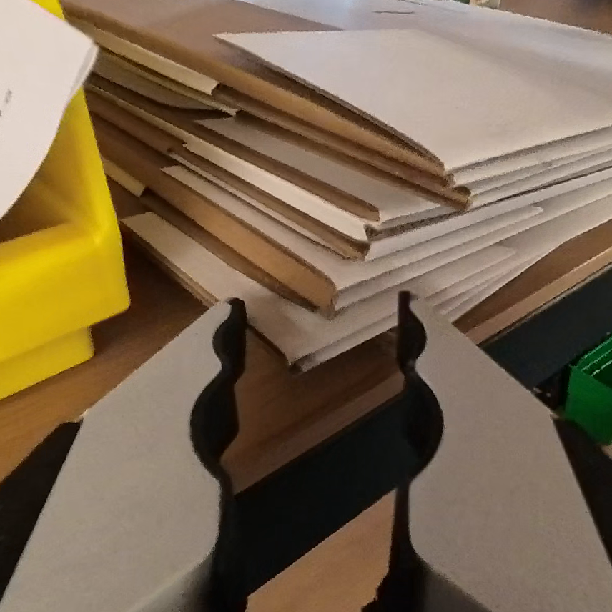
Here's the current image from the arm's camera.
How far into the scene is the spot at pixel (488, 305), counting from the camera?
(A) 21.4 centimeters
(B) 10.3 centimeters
A

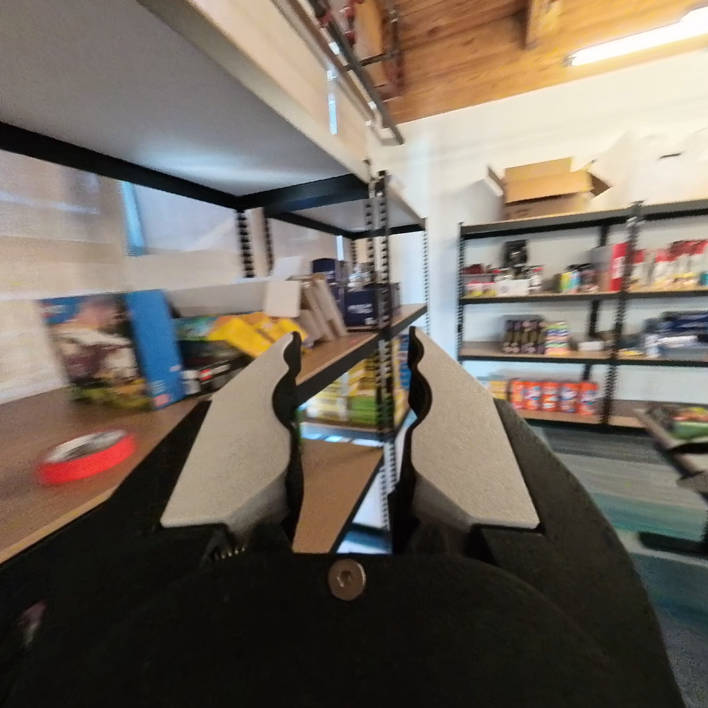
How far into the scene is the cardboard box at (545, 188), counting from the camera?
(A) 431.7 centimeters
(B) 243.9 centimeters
B

